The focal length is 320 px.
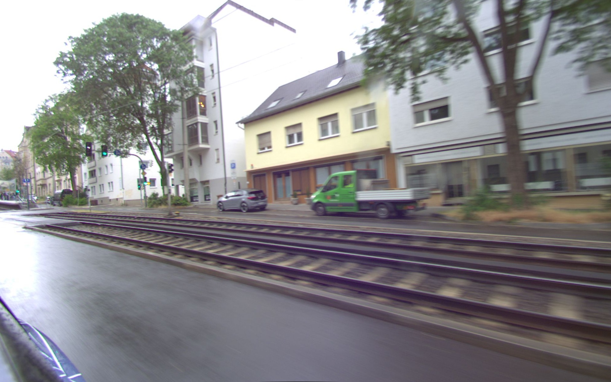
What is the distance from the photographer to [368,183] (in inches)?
587

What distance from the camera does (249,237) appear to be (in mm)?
9413

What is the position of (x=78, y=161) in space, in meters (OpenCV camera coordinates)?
(-36.49, -4.56, 52.21)

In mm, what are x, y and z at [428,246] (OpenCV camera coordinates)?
(3177, 1363, 7904)

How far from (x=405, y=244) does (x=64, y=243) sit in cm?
1050

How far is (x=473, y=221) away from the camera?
12007mm

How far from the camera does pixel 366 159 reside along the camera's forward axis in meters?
20.2

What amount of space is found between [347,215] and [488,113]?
8.48m

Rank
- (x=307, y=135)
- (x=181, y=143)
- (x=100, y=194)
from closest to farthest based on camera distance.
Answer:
(x=307, y=135)
(x=181, y=143)
(x=100, y=194)

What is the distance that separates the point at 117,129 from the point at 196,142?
289 inches

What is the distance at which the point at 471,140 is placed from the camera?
52.3 feet

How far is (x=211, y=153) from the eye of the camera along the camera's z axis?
31568 mm

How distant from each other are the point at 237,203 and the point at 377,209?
10661 millimetres

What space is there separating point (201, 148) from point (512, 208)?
2656 cm

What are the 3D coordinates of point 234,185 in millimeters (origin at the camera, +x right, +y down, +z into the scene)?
(-5398, -352, 25641)

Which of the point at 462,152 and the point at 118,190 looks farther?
the point at 118,190

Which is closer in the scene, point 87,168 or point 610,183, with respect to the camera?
point 610,183

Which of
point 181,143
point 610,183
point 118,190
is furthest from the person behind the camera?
point 118,190

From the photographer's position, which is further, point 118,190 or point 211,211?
point 118,190

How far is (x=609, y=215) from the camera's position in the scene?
10004 millimetres

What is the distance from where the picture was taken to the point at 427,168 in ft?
71.6

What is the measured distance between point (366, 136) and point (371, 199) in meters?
6.79

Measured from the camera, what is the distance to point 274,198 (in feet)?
85.3
